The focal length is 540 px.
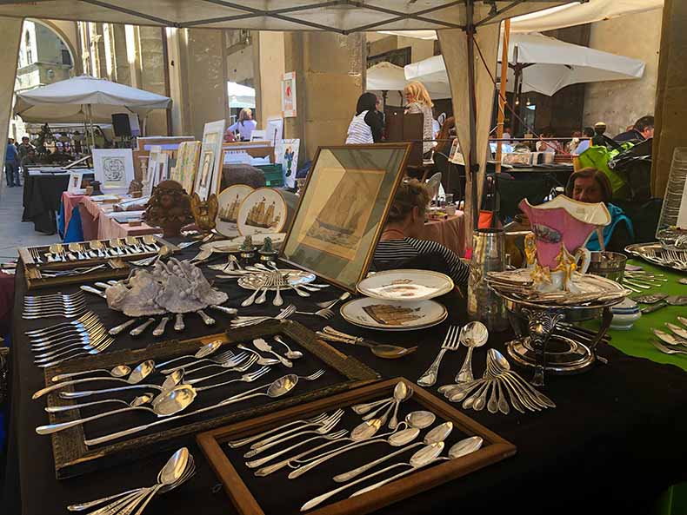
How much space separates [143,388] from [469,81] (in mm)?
3019

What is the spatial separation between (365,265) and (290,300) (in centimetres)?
22

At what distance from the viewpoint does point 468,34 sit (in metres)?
3.24

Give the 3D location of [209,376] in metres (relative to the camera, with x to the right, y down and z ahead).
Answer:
(-0.23, 0.20, 0.92)

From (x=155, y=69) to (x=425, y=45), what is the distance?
7.34 m

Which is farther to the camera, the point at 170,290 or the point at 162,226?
the point at 162,226

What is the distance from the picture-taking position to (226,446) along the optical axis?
72cm

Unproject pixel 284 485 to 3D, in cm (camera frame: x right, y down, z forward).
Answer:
(-7, 27, 64)

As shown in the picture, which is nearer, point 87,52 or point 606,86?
point 606,86

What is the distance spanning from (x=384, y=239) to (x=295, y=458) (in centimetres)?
112

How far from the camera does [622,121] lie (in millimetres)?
10570

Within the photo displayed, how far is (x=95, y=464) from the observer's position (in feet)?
2.21

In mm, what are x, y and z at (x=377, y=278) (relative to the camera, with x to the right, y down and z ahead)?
(84, 51, 1312)

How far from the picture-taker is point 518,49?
7.38m

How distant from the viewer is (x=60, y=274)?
1630mm

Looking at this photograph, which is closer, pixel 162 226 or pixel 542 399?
pixel 542 399

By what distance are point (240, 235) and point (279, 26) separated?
163 centimetres

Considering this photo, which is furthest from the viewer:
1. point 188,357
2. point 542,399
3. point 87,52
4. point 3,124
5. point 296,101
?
point 87,52

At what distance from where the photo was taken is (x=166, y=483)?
0.64 meters

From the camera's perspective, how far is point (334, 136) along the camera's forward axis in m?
6.34

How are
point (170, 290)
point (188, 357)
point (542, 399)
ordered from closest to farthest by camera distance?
point (542, 399)
point (188, 357)
point (170, 290)

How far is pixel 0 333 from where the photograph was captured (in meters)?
2.05

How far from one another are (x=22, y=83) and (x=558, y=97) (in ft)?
103
